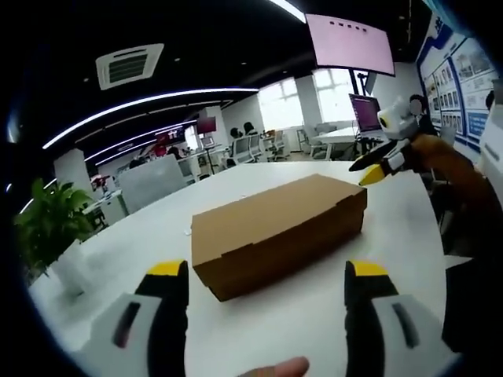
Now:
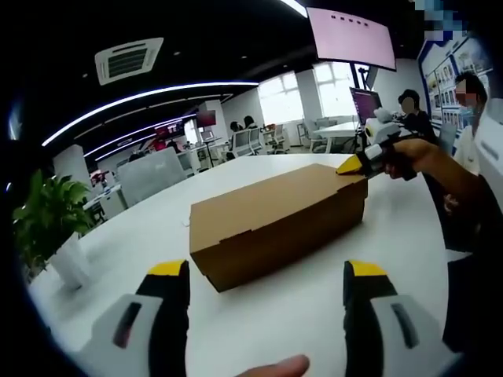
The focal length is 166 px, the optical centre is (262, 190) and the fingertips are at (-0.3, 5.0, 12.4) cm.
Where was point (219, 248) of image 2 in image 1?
[221, 261]
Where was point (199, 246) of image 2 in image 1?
[201, 259]
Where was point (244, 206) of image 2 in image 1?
[245, 220]
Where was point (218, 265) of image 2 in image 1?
[220, 277]
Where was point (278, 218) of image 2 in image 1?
[279, 233]
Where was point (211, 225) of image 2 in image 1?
[213, 238]
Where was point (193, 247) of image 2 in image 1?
[195, 260]
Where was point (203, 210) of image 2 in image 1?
[205, 222]
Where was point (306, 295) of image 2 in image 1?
[307, 303]
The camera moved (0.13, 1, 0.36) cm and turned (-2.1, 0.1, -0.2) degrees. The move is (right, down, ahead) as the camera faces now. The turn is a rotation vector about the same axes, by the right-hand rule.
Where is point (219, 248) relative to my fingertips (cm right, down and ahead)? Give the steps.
Same point in image 1: (221, 261)
Lens distortion: small
With the camera's turn undone = (221, 261) rotated by (2.1, -0.1, 0.2) degrees = (221, 254)
Disparity in y = 254 - 248 = 6 px, too small to triangulate
Depth by eye ≈ 18.0 cm
Right of the camera ≈ -5.0 cm
Down from the camera ≈ 6.8 cm
From the fingertips = (right, down, depth) - fingertips = (-5.0, 6.8, 18.0) - (-0.3, 5.0, 12.4) = (-4.7, 1.8, 5.6) cm
Would the fingertips close on that exact spot? no
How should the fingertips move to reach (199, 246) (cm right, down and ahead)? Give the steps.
Same point in image 1: (201, 259)
Lens distortion: too large to triangulate
Depth by eye ≈ 17.7 cm
Right of the camera ≈ -7.5 cm
Down from the camera ≈ 6.6 cm
From the fingertips = (right, down, depth) - fingertips = (-7.5, 6.6, 17.7) - (-0.3, 5.0, 12.4) = (-7.2, 1.6, 5.3) cm
Would the fingertips close on that exact spot? no
